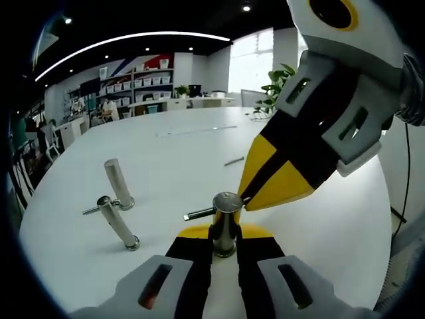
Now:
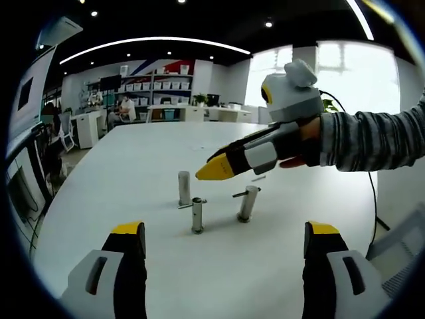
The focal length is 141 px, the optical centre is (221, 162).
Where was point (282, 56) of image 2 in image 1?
[263, 39]
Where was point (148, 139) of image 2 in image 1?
[115, 134]
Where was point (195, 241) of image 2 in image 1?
[128, 262]
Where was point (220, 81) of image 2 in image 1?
[201, 71]
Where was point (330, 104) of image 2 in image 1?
hidden
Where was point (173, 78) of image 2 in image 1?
[153, 74]
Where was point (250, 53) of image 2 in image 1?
[230, 40]
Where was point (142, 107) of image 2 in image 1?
[124, 107]
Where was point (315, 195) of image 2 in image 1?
hidden
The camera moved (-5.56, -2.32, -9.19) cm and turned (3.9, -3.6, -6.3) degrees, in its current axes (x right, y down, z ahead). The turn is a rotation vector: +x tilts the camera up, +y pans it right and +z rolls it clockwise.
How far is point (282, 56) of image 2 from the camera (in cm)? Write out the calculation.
Same point in image 1: (263, 39)
Lens distortion: too large to triangulate
Depth by eye ≈ 264.3 cm
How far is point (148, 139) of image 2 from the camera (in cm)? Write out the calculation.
Same point in image 1: (115, 134)
Lens distortion: too large to triangulate
Depth by eye ≈ 56.2 cm
